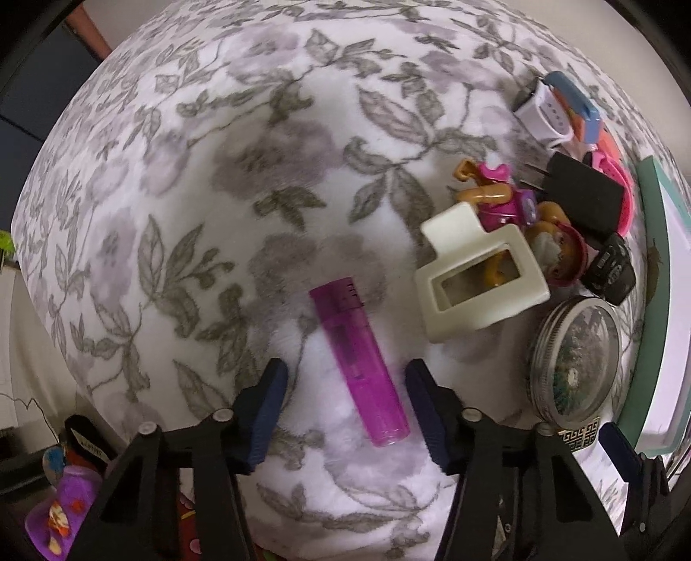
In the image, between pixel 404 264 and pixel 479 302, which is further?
pixel 404 264

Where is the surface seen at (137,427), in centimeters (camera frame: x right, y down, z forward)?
(-13.8, 8.8, 12.0)

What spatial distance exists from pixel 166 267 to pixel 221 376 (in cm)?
6.8

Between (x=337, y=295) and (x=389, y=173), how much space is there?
6.6 cm

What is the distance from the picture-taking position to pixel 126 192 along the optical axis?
0.130 m

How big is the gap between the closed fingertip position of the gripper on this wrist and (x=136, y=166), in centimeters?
19.9

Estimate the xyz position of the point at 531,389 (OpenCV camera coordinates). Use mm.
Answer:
(91, 45, 100)

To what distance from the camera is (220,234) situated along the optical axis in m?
0.123

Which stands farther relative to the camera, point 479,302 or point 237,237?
point 237,237

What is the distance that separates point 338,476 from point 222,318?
0.099 m

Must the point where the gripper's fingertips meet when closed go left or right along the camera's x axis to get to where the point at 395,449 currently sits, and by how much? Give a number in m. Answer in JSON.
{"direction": "right", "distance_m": 0.025}

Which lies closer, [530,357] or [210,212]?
[530,357]

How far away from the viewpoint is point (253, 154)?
0.125m

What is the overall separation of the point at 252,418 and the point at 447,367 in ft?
0.283

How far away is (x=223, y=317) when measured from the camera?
0.121 m

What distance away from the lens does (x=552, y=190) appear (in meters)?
0.105

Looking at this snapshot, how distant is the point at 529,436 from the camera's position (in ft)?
0.204

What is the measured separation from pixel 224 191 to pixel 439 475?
0.189m

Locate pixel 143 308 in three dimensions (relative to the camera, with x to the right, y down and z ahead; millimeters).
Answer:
(-118, 7, 124)

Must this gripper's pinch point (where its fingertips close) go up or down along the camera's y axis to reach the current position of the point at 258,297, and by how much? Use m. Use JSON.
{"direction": "up", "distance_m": 0.034}

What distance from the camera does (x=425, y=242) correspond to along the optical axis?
118 millimetres

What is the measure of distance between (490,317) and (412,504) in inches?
4.30

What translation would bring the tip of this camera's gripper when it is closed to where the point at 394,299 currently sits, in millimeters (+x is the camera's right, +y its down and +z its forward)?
(23, -33, -13)

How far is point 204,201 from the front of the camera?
125mm

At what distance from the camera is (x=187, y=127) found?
130 millimetres
